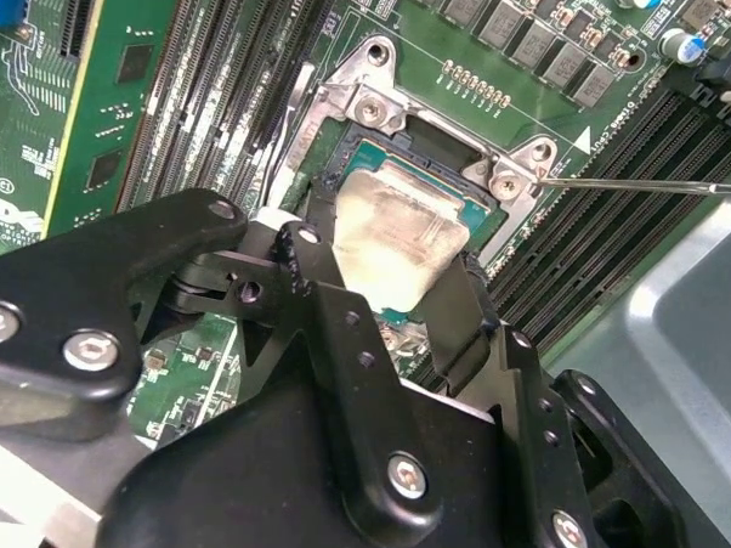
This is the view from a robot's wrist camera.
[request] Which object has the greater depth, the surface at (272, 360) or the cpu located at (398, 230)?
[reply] The cpu located at (398, 230).
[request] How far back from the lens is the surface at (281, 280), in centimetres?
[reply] 10.5 centimetres.
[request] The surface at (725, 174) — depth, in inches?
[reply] 5.8 inches.
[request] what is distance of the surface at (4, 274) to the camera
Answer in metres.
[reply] 0.063 metres.
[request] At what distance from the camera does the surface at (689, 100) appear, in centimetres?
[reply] 13.2 centimetres.
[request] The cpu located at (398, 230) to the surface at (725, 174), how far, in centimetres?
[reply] 10.2 centimetres.
